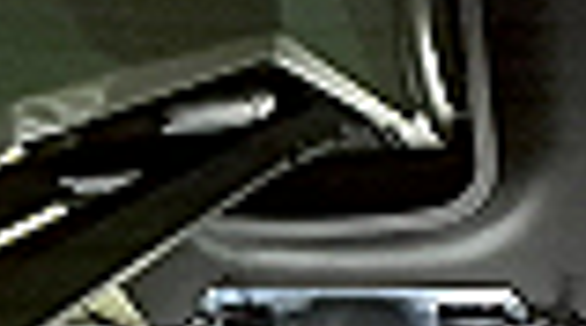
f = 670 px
Comparing the spot at pixel (419,100) with the spot at pixel (107,255), the nearer to the camera is the spot at pixel (107,255).
Measured from the camera, the farther of the spot at pixel (382,218) and the spot at pixel (300,92) is the spot at pixel (382,218).
The spot at pixel (582,151) is at a depth of 34.6cm.
